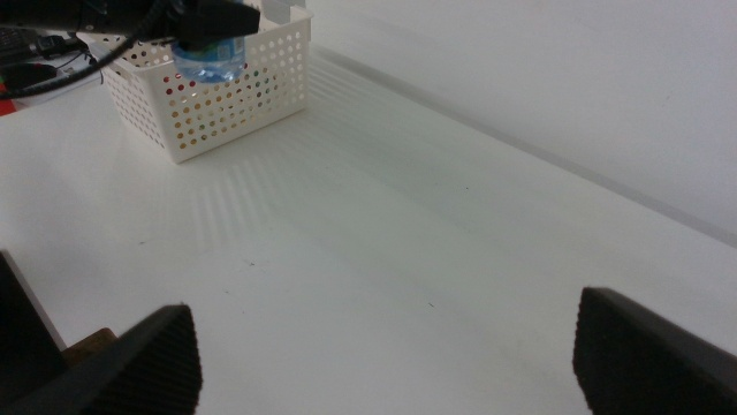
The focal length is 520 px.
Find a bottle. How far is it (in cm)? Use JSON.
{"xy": [212, 58], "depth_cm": 45.2}
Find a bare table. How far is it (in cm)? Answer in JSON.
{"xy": [402, 219], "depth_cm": 60.7}
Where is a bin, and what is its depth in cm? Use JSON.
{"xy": [219, 98], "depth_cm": 69.0}
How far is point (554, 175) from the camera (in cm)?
68.7
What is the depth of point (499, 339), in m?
0.484
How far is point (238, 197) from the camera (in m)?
0.645
